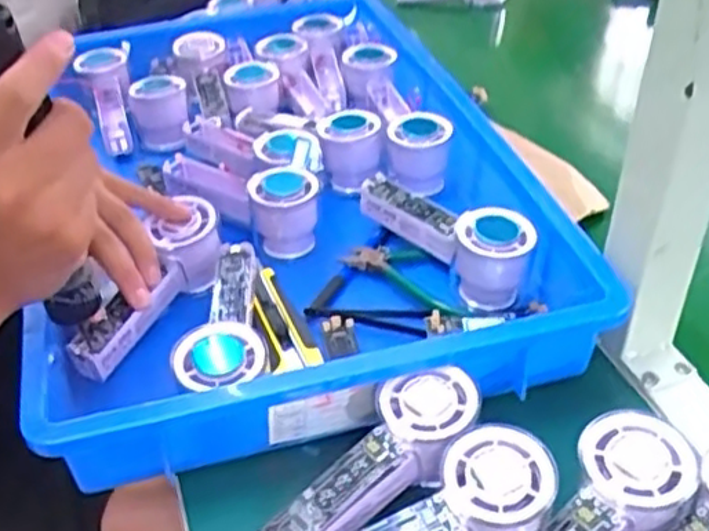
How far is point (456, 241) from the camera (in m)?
0.586
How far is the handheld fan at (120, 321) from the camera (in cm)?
57.6
